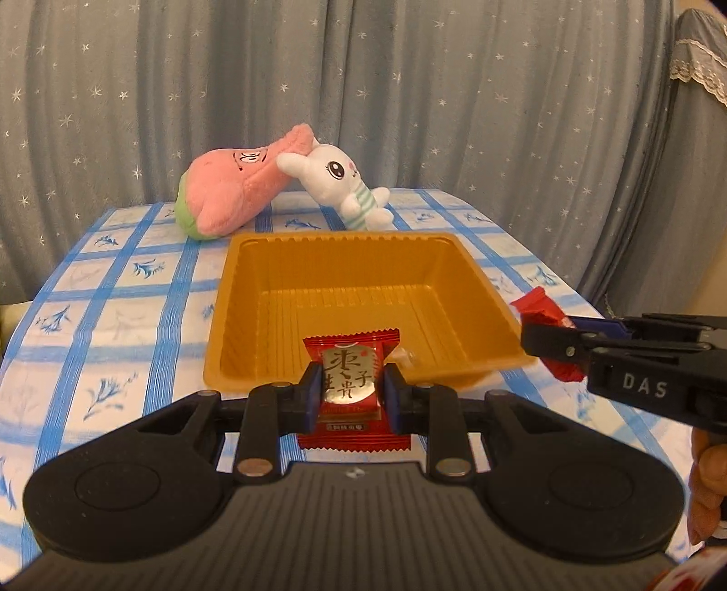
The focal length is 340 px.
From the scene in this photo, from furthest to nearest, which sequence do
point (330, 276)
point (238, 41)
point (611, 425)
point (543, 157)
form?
1. point (543, 157)
2. point (238, 41)
3. point (330, 276)
4. point (611, 425)

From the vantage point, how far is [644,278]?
0.915 meters

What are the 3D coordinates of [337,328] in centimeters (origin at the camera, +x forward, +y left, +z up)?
(35.6, 1.8, -4.4)

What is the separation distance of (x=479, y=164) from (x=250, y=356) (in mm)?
772

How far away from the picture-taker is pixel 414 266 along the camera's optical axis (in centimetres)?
41.3

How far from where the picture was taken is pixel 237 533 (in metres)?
0.041

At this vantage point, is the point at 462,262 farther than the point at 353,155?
No

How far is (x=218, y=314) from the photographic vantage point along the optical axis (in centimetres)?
26.4

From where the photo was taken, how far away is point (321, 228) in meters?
0.550

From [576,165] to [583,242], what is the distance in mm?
281

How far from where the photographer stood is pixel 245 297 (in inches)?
12.97

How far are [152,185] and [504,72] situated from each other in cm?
86.9

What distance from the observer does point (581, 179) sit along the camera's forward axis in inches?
35.58

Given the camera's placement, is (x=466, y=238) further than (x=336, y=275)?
Yes

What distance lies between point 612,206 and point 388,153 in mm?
960

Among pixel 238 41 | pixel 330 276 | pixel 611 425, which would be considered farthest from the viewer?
pixel 238 41

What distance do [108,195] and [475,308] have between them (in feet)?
2.491

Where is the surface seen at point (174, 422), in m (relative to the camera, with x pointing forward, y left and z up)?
(0.077, 0.048, -0.036)

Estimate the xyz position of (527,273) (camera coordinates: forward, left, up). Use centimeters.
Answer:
(48.2, -27.0, 2.2)

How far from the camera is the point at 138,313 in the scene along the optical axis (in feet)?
1.118

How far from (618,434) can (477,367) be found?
20.0cm

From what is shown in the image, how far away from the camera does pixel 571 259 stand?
1.052m

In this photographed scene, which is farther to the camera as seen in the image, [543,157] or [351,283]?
[543,157]
